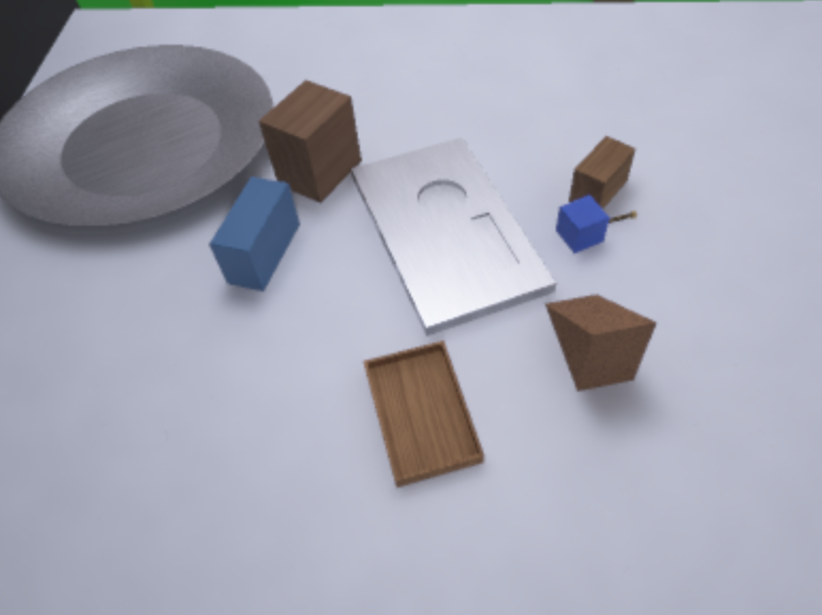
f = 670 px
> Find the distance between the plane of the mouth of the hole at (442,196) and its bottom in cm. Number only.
0.5
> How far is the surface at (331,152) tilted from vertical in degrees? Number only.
0
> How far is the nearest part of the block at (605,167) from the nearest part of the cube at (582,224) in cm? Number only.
0.9
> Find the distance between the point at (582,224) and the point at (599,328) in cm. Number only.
12.3
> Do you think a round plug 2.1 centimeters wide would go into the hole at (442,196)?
yes
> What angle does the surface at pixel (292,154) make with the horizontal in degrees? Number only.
90
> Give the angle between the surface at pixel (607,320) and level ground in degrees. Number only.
41
